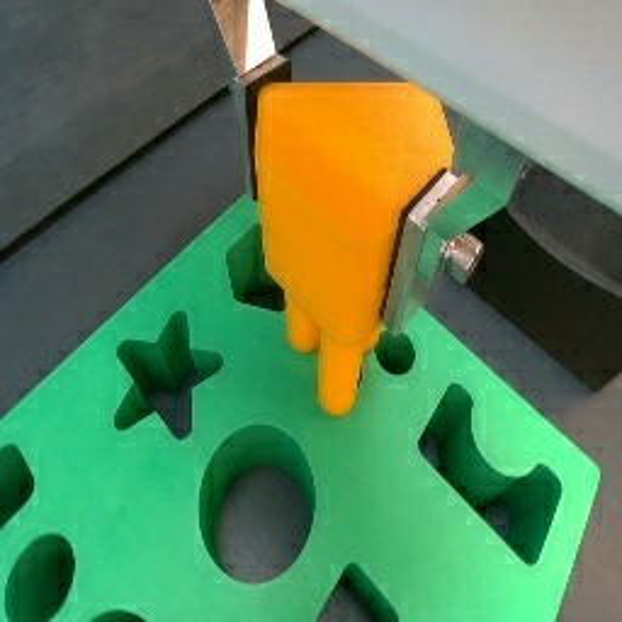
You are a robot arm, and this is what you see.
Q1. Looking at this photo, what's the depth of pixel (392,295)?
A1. 4.9 in

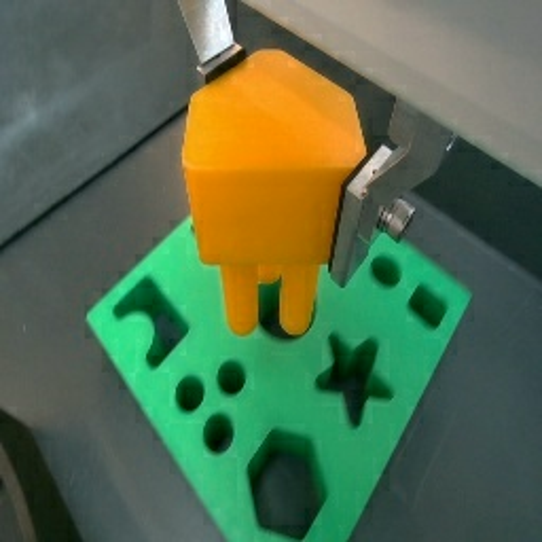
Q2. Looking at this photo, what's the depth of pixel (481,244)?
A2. 14.1 in

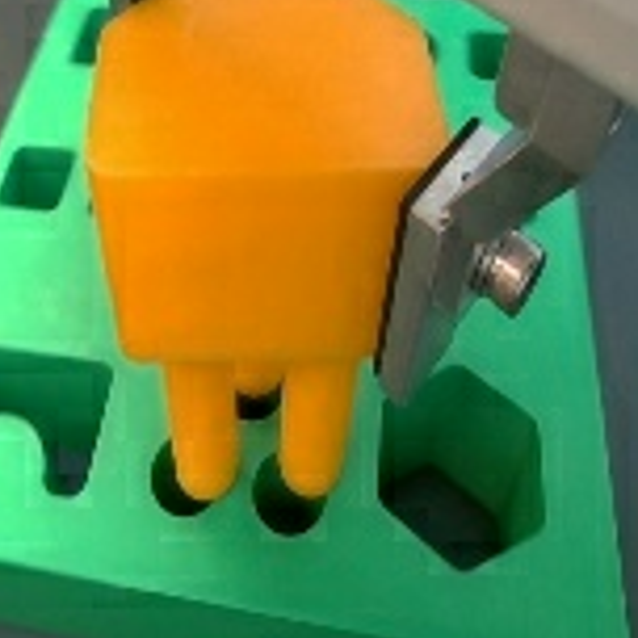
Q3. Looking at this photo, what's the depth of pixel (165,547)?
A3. 7.1 in

